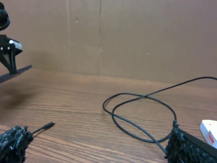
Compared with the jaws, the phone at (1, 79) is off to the left.
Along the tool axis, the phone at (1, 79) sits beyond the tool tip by 0.243 m.
